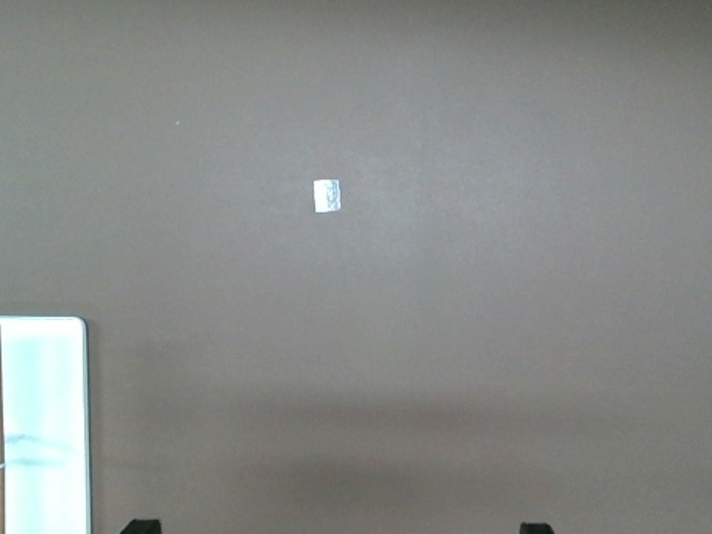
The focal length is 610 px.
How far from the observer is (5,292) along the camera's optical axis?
23.98 inches

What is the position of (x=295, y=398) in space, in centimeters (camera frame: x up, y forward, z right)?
(-12.9, 58.7, -5.8)

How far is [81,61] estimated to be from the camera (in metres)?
0.606

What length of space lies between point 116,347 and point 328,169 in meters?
0.272

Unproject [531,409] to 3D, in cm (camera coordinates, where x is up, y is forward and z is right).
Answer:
(-13.8, 57.1, 17.0)

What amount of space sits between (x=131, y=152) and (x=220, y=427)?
281 mm

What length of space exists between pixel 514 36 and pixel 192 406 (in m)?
0.471

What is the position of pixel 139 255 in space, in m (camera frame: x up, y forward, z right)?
(0.011, 0.600, -0.210)

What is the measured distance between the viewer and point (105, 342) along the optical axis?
60.1cm

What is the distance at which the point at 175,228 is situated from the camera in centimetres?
59.8

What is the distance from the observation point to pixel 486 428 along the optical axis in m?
0.574

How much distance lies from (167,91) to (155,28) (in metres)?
0.060

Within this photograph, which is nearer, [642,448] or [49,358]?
[642,448]

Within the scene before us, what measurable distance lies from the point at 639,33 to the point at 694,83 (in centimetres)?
7.0

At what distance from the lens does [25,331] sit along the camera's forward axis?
60.1cm

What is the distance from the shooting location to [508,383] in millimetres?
573

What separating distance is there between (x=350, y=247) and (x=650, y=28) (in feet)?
1.144

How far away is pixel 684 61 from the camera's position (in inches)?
22.27

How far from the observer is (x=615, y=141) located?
570mm
